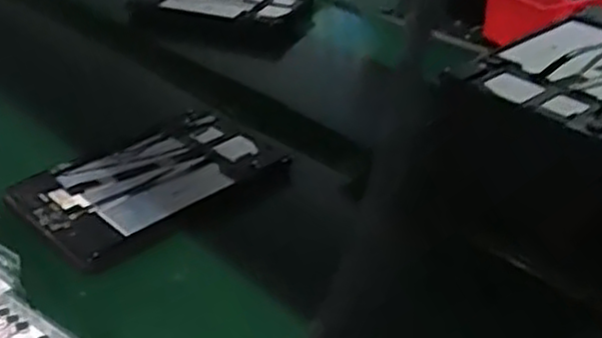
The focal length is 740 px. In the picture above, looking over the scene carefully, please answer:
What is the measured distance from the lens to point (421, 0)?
111.1cm

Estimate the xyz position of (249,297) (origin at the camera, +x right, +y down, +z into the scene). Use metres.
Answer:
(-0.045, 0.113, 0.647)

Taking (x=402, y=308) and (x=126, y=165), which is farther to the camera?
(x=126, y=165)

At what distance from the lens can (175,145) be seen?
779mm

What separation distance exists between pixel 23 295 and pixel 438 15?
76.9 cm

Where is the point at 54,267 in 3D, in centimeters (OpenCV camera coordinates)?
(-20.2, 8.1, 58.8)

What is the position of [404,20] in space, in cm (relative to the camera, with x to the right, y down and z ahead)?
(14.9, -21.7, 112.1)

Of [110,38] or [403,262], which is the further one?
[110,38]

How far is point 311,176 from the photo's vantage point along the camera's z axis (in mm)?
754

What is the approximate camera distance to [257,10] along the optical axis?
1.098m

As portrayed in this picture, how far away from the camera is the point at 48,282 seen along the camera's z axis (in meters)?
0.578

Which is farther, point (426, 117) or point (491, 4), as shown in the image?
point (491, 4)

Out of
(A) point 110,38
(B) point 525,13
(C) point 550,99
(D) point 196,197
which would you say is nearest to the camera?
(C) point 550,99

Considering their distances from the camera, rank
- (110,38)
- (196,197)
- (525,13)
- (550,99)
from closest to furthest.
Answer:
(550,99)
(196,197)
(525,13)
(110,38)

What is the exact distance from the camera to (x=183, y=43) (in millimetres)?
1128

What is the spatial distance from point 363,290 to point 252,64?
59.7cm

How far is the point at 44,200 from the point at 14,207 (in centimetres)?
2.8

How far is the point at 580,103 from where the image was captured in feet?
2.042

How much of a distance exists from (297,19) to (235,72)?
133 mm

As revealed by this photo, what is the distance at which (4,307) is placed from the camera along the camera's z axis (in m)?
0.524

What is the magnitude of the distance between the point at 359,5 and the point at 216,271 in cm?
81.7

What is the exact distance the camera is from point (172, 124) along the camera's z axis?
0.822 metres

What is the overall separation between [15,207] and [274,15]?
21.99 inches
